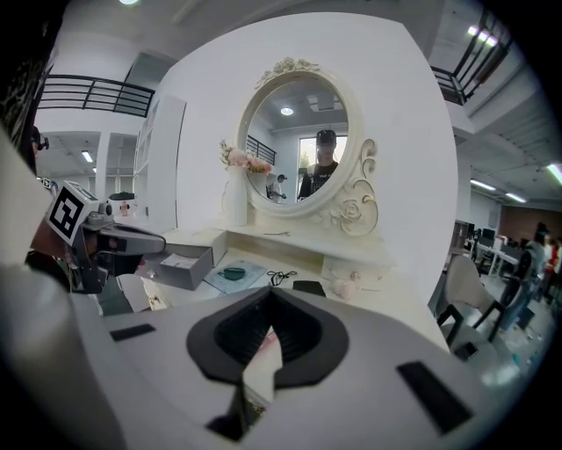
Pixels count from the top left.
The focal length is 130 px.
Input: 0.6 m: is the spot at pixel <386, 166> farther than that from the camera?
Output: No
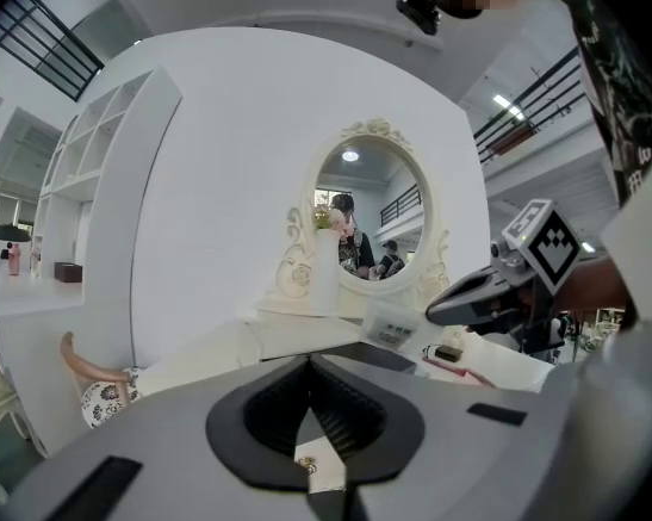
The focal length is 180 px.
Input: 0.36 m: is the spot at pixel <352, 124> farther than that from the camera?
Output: Yes
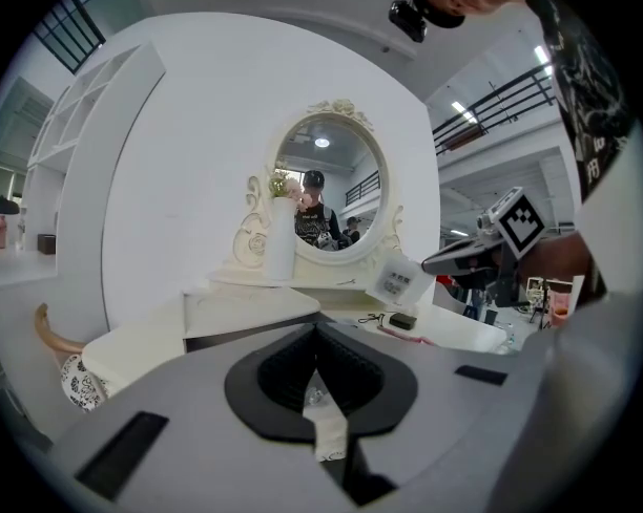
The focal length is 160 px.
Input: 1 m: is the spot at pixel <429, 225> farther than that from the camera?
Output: No
